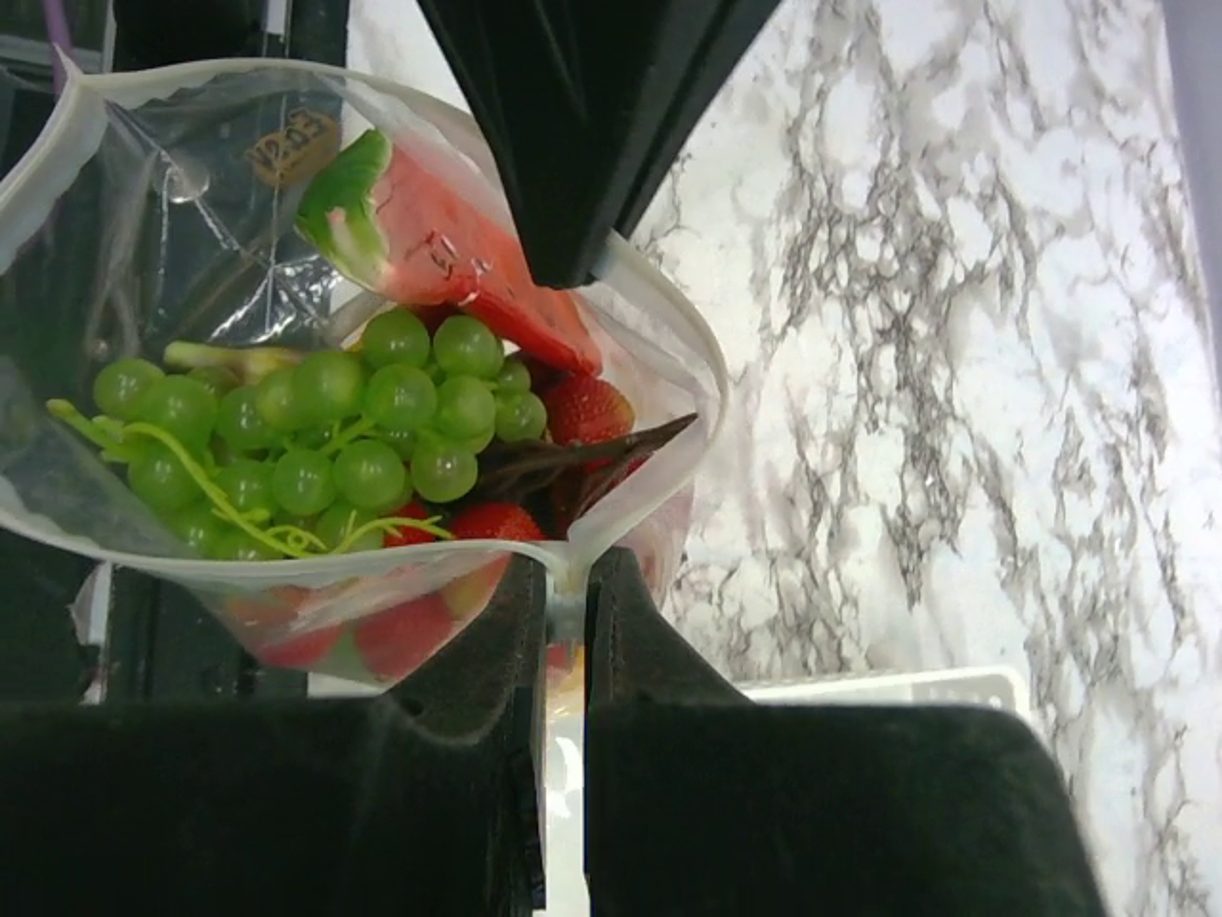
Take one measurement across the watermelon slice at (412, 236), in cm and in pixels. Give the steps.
Actual span ≈ 7.8 cm
Opposite edges: (335, 159), (533, 356)
Apparent span = √((533 - 335)² + (356 - 159)²) = 279 px
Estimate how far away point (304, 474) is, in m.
0.19
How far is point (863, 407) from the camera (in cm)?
51.6
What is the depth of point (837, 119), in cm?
54.7
